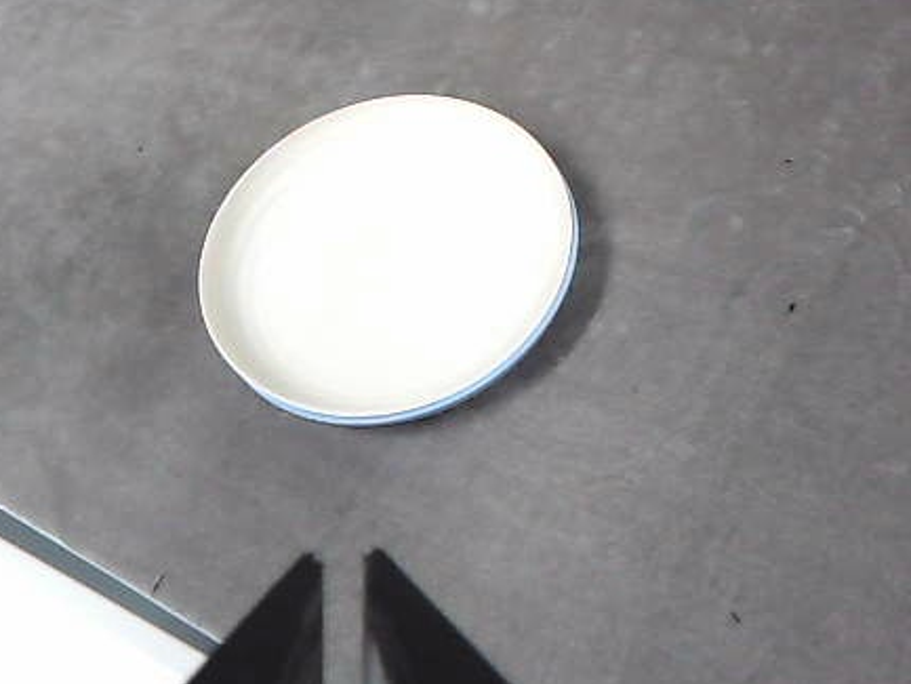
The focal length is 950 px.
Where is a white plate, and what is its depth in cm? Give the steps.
Position in the image: (390, 255)
Edge pixels: (256, 391), (521, 126)
Size in pixels = √((521 − 256)² + (391 − 126)²) = 375 px
True size ≈ 20.0 cm
Depth = focal length × true size / size in pixels = 950 × 20.0 / 375 = 50.7 cm
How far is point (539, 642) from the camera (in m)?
0.397
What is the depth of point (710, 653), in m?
0.372
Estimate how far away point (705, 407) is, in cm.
42.3
